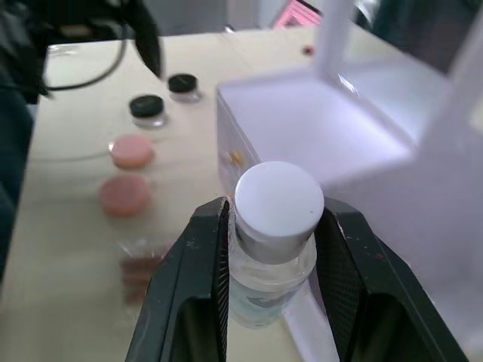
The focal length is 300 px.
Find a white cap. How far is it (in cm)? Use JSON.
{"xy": [279, 199], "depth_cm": 7.7}
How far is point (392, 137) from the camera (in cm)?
24.2
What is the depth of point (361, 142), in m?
0.239
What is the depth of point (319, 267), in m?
0.088
